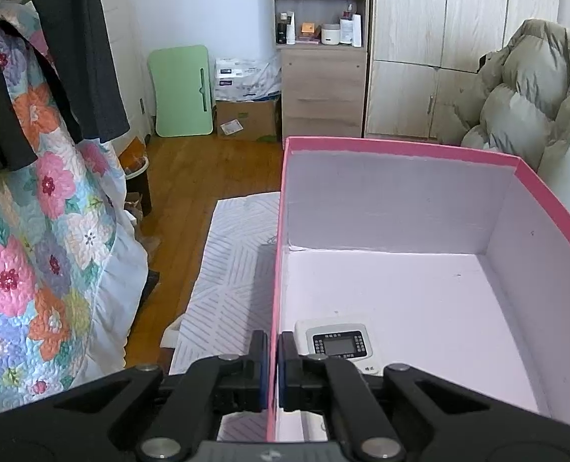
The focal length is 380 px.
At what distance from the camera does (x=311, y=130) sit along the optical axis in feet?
6.856

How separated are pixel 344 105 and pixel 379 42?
411 mm

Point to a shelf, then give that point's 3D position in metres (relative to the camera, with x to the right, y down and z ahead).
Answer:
(322, 32), at (0.209, -1.068, 1.814)

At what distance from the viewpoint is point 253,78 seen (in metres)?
2.026

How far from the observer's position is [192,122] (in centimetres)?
235.5

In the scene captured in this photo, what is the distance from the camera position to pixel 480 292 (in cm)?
28.9

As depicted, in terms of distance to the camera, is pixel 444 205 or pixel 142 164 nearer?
pixel 444 205

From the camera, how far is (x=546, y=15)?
1.499m

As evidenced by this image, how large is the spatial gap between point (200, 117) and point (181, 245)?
1.180m

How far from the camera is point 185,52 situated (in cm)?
208.8

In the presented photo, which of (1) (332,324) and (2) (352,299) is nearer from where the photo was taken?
(1) (332,324)

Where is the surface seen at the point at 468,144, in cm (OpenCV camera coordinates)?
(60.0, -28.7, 110.3)

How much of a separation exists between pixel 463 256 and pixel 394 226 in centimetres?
7.8

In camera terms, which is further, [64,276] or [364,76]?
[364,76]

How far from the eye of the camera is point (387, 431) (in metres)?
0.062

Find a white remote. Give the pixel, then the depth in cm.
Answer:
[337,344], 24.4 cm

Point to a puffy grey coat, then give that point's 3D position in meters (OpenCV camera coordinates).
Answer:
[556,108], at (0.740, -0.345, 0.785)

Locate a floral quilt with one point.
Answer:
[27, 253]

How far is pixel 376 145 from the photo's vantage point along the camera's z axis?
0.927 ft

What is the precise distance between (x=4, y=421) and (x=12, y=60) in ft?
3.055

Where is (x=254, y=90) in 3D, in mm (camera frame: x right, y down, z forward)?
(-168, -820, 2069)
